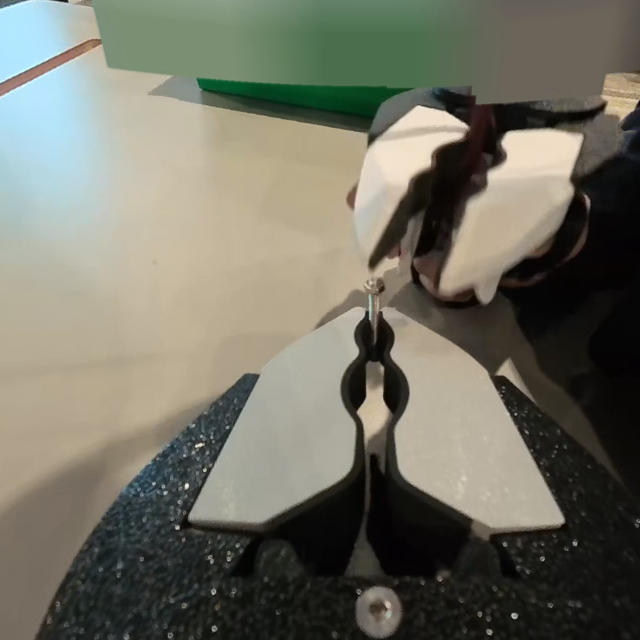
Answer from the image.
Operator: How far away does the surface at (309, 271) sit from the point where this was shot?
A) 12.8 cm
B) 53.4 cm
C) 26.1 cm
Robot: C
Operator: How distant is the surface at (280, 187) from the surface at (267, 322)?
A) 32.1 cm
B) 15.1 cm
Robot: B
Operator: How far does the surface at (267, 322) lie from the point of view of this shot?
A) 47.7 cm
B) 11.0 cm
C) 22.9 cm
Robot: C
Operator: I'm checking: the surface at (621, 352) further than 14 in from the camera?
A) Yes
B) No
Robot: B
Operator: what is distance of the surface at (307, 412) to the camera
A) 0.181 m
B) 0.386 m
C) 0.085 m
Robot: C
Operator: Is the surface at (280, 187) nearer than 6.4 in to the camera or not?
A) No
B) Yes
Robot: A
